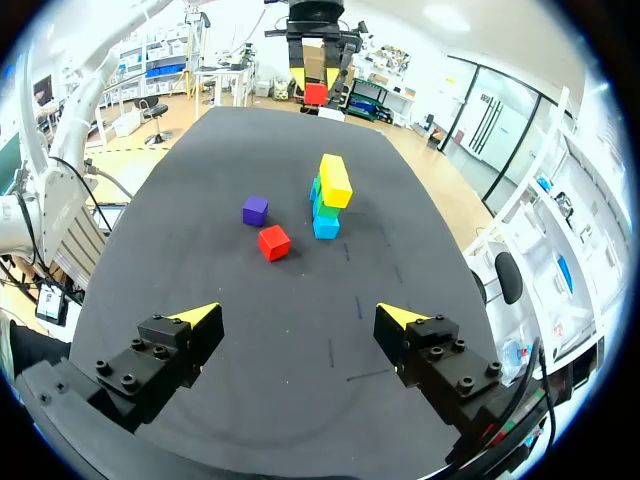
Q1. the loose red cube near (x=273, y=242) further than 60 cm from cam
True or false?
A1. false

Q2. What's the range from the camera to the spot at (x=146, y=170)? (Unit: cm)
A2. 153.5 cm

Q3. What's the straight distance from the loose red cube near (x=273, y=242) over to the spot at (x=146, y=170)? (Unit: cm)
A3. 206.0 cm

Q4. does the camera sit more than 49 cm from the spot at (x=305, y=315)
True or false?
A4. false

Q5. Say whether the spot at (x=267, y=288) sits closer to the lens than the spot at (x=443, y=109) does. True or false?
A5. true

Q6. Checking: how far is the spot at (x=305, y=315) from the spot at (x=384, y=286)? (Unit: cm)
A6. 12.6 cm

